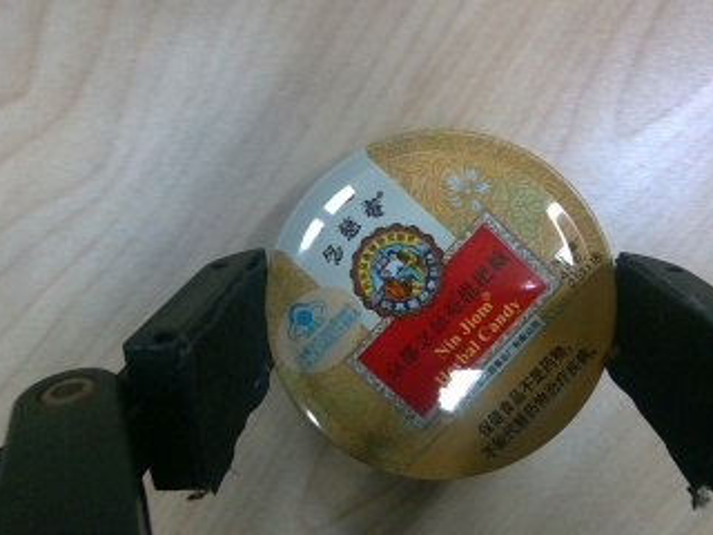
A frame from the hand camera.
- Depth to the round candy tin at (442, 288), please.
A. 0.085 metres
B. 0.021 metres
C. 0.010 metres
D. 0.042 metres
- A
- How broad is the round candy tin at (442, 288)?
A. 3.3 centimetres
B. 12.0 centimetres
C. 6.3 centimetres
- C
